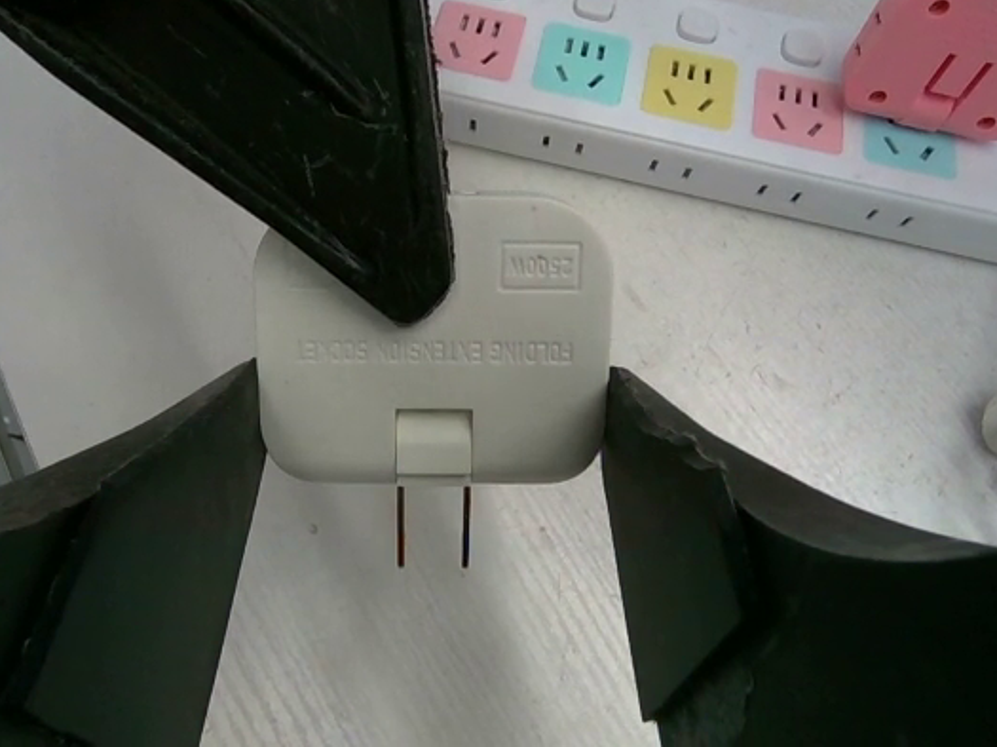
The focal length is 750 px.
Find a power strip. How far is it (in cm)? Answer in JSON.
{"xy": [593, 73], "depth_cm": 28.3}
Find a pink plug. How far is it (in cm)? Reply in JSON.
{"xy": [961, 52], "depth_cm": 24.6}
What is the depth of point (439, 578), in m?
0.237
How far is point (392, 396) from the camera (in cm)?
13.6
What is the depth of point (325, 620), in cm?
23.1
